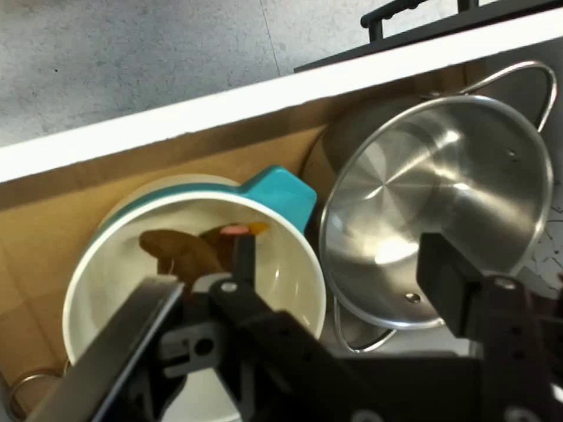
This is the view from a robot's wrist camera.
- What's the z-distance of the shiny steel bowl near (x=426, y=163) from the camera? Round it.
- It's roughly 26 cm from the lens.
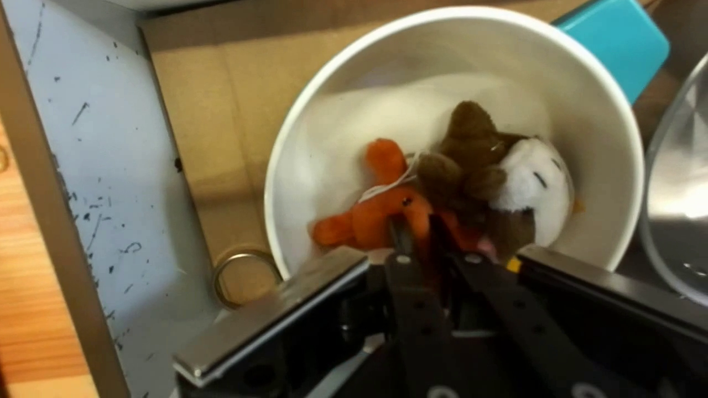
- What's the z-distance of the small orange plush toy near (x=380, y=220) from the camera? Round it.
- It's roughly 17 cm from the lens.
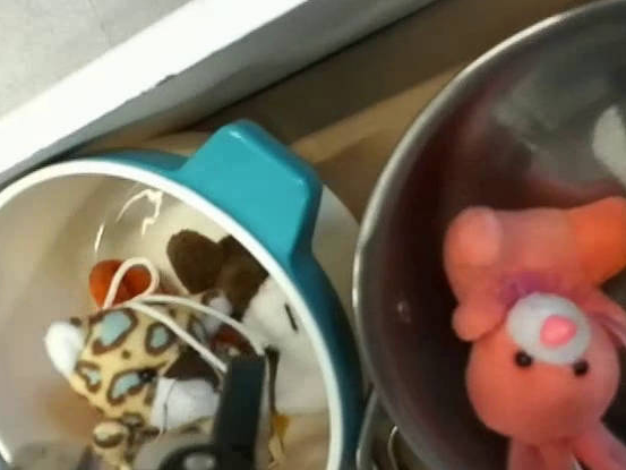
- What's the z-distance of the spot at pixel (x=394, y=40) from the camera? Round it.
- It's roughly 24 cm from the lens.
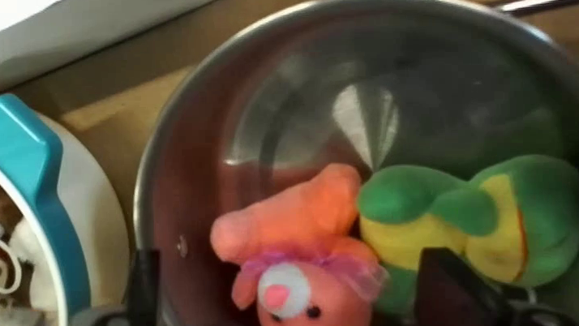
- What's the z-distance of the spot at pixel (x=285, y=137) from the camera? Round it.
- It's roughly 20 cm from the lens.
